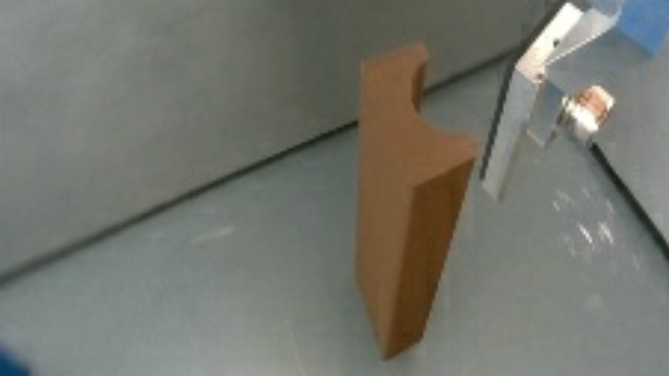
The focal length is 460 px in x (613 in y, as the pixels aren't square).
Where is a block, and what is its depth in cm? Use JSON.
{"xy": [415, 176], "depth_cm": 16.4}
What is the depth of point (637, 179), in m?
0.333
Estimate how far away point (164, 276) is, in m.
0.302
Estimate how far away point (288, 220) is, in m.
0.324
